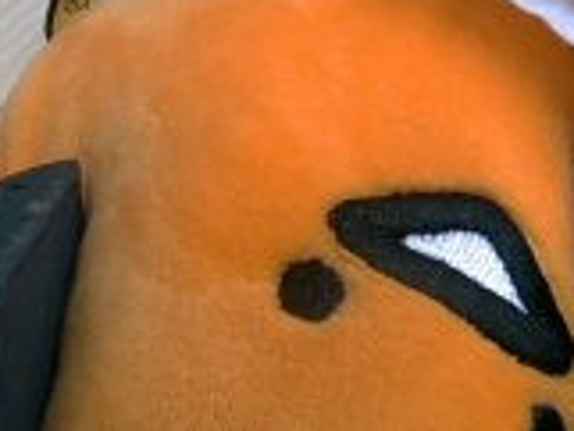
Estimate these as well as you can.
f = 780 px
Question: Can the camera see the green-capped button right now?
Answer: No.

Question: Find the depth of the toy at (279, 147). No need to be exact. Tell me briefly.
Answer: The camera is separated from the toy at (279, 147) by 8 centimetres.

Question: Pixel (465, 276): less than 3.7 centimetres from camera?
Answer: No.

